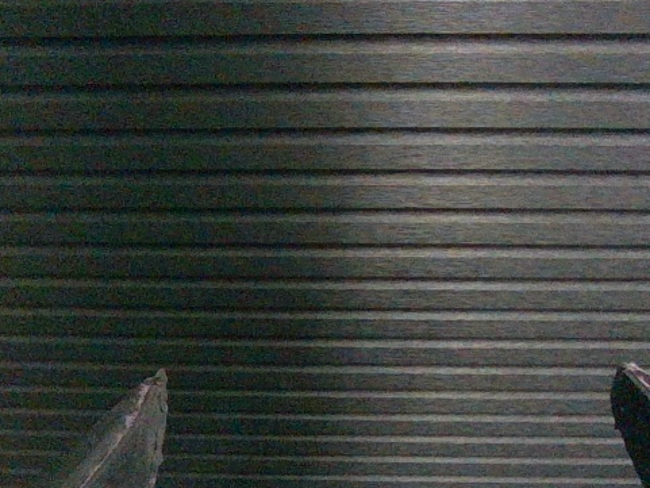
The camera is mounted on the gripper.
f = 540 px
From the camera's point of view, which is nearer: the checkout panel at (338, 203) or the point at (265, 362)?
Pretty sure it's the checkout panel at (338, 203).
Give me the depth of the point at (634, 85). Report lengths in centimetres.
27.3 centimetres, roughly.
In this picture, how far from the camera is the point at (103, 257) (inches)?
Roughly 12.6 inches.
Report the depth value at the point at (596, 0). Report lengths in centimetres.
Maybe 25.6 centimetres.
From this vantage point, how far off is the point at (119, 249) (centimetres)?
Looks like 31.8 centimetres.
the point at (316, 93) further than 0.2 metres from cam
yes
